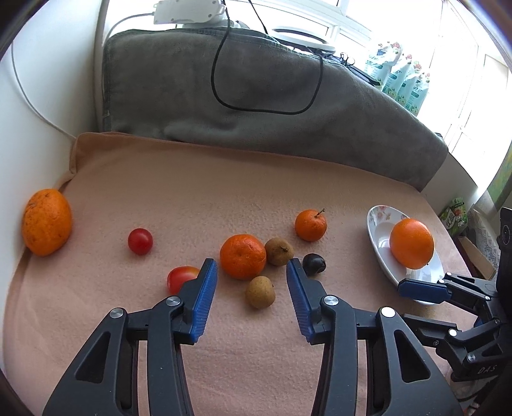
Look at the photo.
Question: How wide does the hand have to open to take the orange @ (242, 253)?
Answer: 4 centimeters

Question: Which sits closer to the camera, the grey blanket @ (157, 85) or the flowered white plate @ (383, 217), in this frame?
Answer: the grey blanket

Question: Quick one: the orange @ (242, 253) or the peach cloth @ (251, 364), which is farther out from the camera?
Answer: the orange

